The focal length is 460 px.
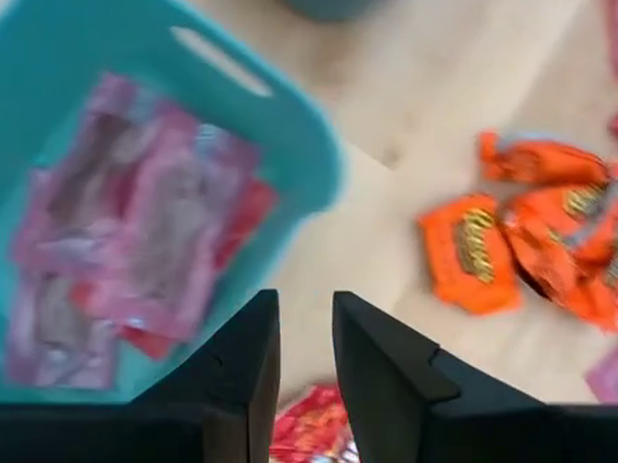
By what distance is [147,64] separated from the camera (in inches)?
8.92

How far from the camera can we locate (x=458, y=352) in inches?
11.27

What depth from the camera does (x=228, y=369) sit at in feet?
0.215

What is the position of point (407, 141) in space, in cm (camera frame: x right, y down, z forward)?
(5.8, -5.4, 27.8)

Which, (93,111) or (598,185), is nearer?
(93,111)

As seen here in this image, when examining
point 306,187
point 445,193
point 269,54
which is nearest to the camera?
point 306,187

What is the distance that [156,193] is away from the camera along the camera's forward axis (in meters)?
0.228

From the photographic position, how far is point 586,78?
30.4 cm

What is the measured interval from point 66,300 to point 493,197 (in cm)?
25.3

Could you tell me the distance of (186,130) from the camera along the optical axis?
0.232 metres

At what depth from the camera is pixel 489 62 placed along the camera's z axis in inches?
11.37

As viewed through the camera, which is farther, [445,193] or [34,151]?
[445,193]

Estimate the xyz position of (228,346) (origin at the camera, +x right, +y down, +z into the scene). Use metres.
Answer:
(-0.013, 0.019, 0.073)

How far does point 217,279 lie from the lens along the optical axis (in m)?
0.244

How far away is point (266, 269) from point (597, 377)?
240 millimetres

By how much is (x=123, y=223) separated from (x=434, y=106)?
192 mm

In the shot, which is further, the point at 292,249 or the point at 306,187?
the point at 292,249

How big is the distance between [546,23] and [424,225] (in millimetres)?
155

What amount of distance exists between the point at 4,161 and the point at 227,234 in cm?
11.4

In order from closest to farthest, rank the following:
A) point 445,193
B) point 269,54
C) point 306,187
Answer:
point 306,187 → point 269,54 → point 445,193

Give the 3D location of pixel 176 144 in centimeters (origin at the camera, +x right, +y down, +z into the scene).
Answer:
(-6.8, -4.5, 22.9)

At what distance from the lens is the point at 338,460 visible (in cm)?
25.2

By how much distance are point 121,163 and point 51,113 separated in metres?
0.041
